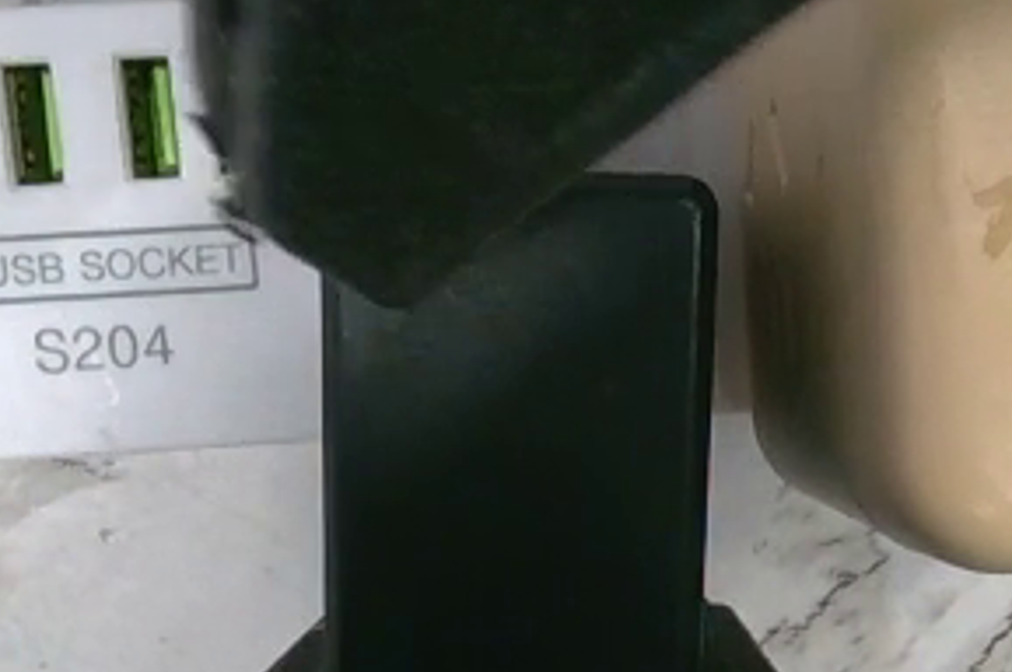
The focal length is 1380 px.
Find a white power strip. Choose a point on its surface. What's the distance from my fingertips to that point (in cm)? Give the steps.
Where the fingertips would meet: pixel (530, 639), depth ≈ 14.9 cm
White power strip: pixel (47, 288), depth ≈ 14.9 cm
Ahead = object depth − fingertip depth = 14.9 − 14.9 = 0.0 cm
Right of the fingertips ≈ -5.3 cm
Down from the fingertips ≈ -3.8 cm
Straight-line distance = √(ahead² + right² + down²) = √(0.0² + (-5.3)² + (-3.8)²) = 6.5 cm
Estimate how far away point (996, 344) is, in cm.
9.4
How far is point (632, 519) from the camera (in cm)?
10.7
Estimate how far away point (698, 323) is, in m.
0.104
